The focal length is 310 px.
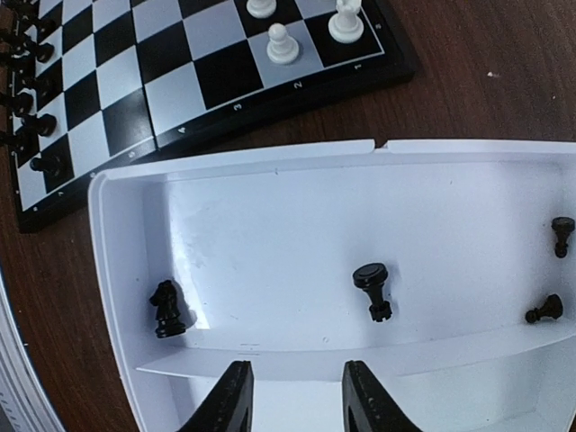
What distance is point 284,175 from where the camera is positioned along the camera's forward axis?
155 mm

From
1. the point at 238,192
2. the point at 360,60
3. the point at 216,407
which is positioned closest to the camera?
the point at 216,407

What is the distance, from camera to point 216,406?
0.213 ft

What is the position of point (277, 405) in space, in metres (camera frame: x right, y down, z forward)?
(-0.009, 0.116, 0.160)

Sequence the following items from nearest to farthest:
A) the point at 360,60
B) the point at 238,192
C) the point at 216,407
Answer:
the point at 216,407, the point at 360,60, the point at 238,192

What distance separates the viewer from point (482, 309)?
14.6 centimetres

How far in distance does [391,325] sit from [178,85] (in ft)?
0.57

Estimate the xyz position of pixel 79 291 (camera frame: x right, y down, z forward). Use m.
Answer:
(-0.151, 0.055, 0.175)

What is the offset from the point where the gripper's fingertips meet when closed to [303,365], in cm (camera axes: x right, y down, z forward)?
(0.4, 2.3, 5.1)

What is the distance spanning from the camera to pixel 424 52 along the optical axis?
0.486 ft

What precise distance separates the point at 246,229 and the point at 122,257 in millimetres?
68

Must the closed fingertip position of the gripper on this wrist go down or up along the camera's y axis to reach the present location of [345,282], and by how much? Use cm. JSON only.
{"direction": "up", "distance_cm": 1.9}

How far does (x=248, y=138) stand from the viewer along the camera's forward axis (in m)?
0.16

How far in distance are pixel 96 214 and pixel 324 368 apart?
5.36 inches

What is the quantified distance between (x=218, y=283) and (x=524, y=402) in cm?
22.7

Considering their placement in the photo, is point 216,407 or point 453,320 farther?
point 453,320

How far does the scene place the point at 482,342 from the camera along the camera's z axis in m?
0.14

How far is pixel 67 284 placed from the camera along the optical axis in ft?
0.58

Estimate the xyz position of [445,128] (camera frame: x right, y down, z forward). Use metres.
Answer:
(0.084, -0.047, 0.149)

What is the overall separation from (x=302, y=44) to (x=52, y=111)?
17.1 centimetres

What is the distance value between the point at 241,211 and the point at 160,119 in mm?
67

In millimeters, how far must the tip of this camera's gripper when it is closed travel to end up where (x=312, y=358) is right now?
62

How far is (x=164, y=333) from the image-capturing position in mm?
146

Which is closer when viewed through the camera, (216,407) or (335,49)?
(216,407)

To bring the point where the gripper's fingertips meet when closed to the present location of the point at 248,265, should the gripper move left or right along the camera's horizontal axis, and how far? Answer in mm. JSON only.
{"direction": "left", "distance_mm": 25}

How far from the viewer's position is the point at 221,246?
0.16 m
